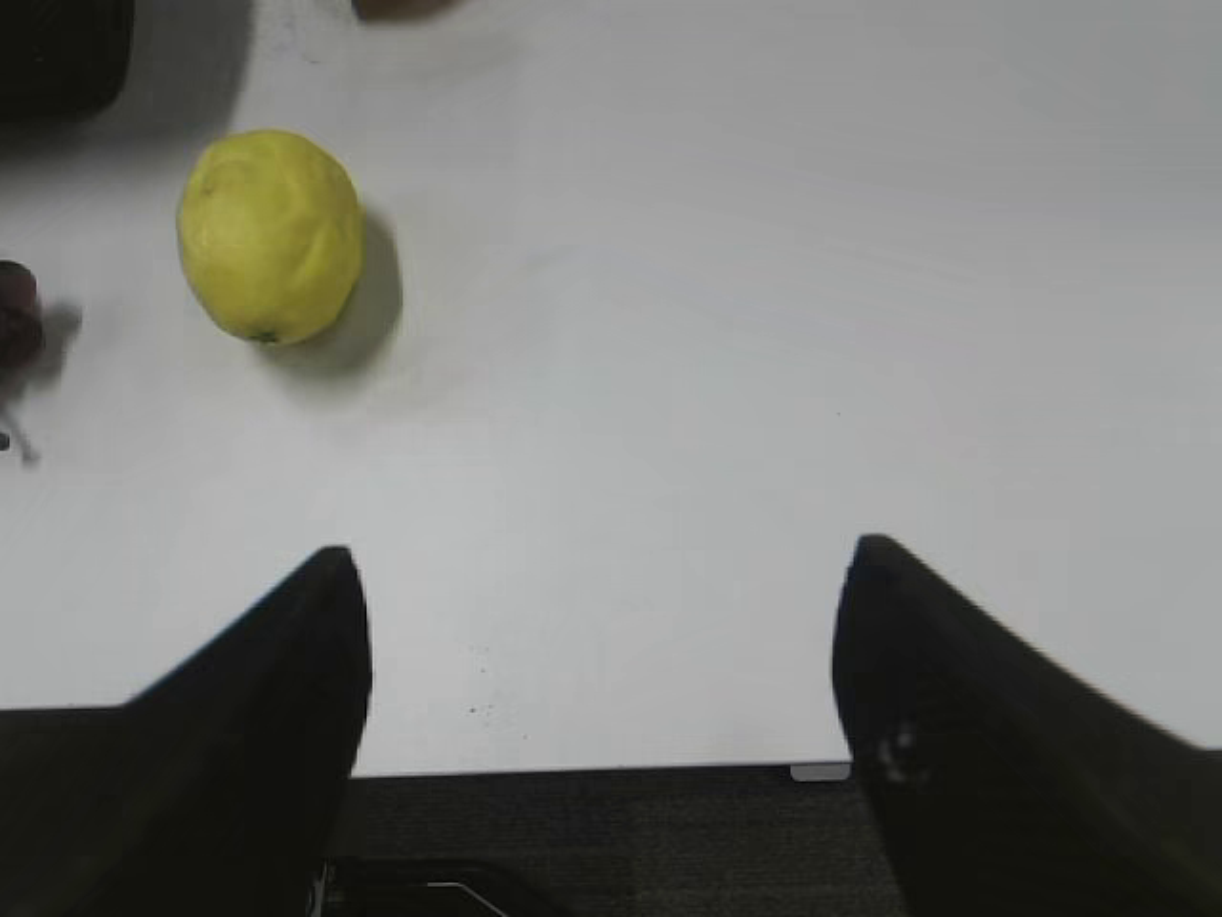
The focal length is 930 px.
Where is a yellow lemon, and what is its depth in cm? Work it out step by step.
Pixel: (272, 232)
Edges: (271, 130), (271, 344)
Size in the image = 344 − 130 = 214 px
Physical size ≈ 7.7 cm
Distance = focal length × physical size ÷ size in the image = 930 × 7.7 ÷ 214 = 33.5 cm
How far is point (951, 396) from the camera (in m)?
0.34
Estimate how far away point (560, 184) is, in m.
0.39
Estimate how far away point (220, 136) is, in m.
0.43
